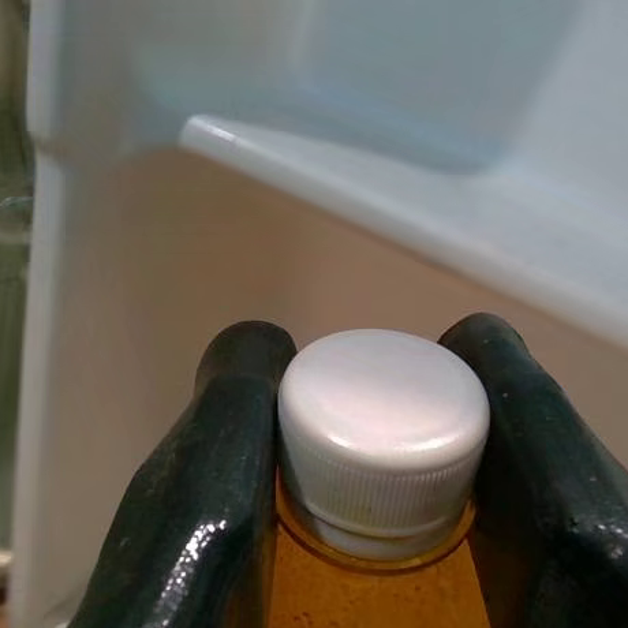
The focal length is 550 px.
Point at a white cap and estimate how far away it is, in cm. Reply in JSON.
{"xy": [384, 412], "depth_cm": 6.7}
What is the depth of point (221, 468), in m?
0.059
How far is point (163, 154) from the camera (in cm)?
12.8
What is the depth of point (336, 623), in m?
0.074
